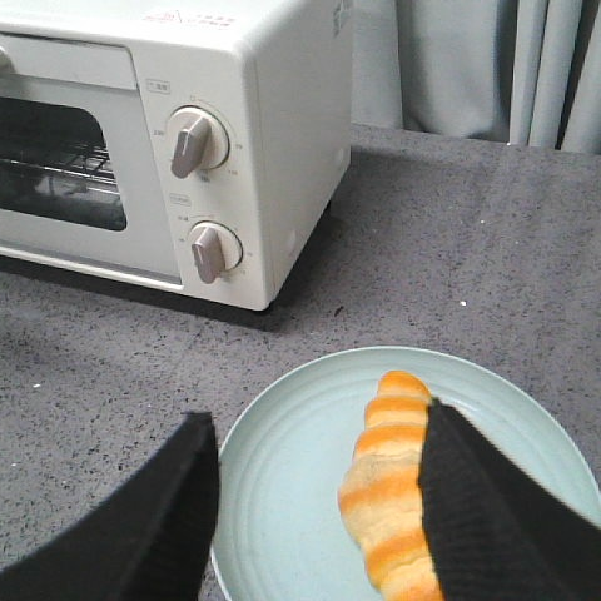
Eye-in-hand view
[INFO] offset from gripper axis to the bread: right: 3 centimeters, then down: 13 centimeters
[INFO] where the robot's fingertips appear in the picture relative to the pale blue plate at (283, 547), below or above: above
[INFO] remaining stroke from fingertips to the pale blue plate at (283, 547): 15 centimeters
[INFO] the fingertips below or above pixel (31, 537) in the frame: above
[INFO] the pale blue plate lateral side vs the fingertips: left
